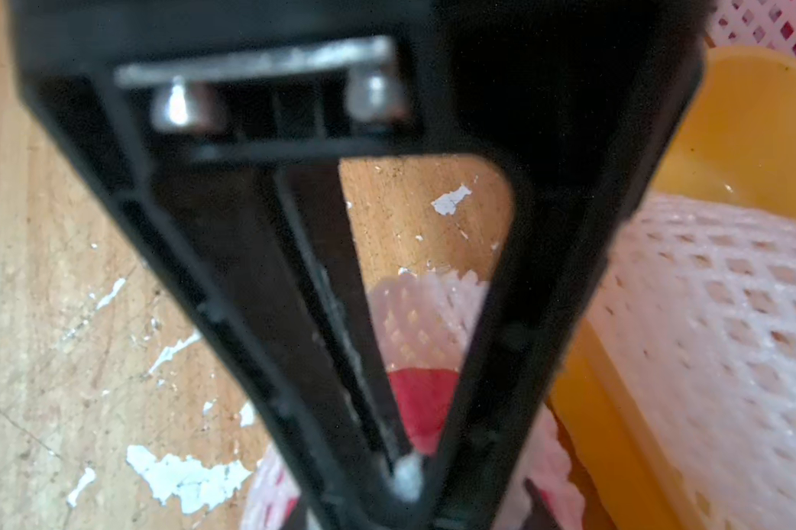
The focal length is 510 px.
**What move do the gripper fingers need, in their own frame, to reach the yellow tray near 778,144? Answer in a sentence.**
The displacement from the fingertips to the yellow tray in the end-effector frame is 16.0 centimeters right, 1.1 centimeters up and 15.8 centimeters forward.

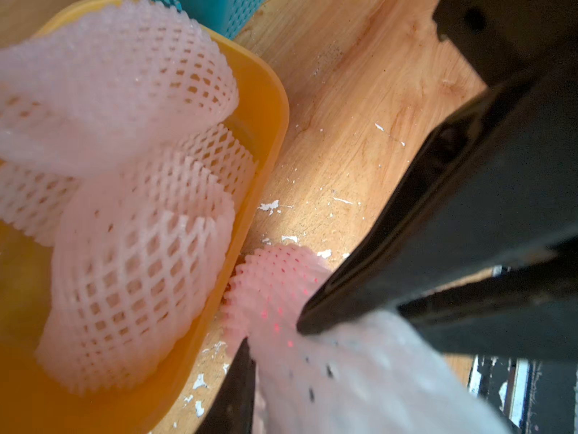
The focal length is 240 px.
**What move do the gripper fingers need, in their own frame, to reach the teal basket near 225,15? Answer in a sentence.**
The displacement from the fingertips to the teal basket near 225,15 in the end-effector frame is 4.4 centimeters left, 13.1 centimeters up and 18.4 centimeters forward.

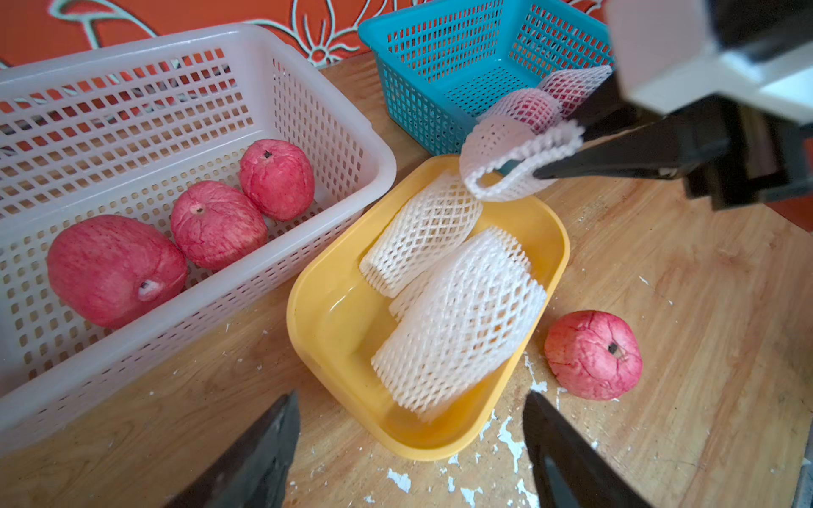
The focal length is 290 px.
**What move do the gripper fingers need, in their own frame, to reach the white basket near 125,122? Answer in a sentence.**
The displacement from the fingertips to the white basket in the end-effector frame is 28.0 centimeters left, 6.3 centimeters up and 23.7 centimeters forward.

